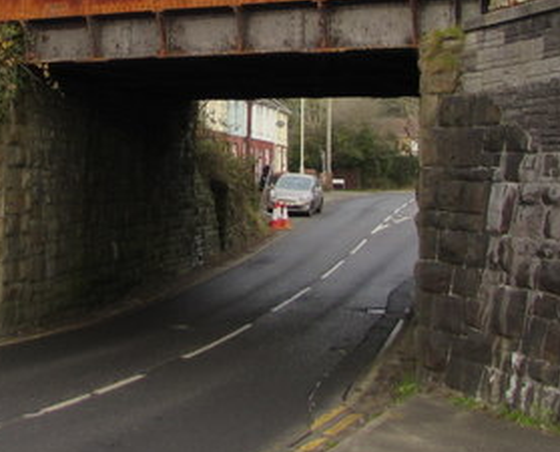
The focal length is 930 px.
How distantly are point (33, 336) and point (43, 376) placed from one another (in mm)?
4026

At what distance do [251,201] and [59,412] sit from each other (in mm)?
22541

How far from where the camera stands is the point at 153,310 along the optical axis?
19.3 metres

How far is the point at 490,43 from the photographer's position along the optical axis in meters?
10.1

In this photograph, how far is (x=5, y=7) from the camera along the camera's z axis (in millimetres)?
15499

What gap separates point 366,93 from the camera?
66.6ft

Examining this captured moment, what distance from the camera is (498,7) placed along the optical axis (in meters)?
11.1

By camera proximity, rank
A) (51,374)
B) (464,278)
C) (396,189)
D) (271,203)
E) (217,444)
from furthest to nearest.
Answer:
(396,189) > (271,203) > (51,374) > (464,278) > (217,444)

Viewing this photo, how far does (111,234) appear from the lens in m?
19.8

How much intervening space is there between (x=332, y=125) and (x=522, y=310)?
59.5 meters

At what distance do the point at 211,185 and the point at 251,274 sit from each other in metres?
4.04

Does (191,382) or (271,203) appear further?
(271,203)

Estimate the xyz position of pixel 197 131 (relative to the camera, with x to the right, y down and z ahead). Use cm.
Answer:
(-230, -266, 2607)

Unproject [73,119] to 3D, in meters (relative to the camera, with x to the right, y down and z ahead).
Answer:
(-3.94, -2.04, 17.79)

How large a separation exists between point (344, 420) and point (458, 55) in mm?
4425

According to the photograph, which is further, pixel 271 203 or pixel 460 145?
pixel 271 203

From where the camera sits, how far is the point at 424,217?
11.1m

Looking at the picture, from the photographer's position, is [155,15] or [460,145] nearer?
[460,145]

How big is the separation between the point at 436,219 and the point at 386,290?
34.6 ft

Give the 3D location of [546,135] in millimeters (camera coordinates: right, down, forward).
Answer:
(2609, -884, 8981)

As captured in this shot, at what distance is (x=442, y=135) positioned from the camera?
10823 mm

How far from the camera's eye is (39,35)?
1558cm

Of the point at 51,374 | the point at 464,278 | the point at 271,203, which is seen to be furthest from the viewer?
the point at 271,203
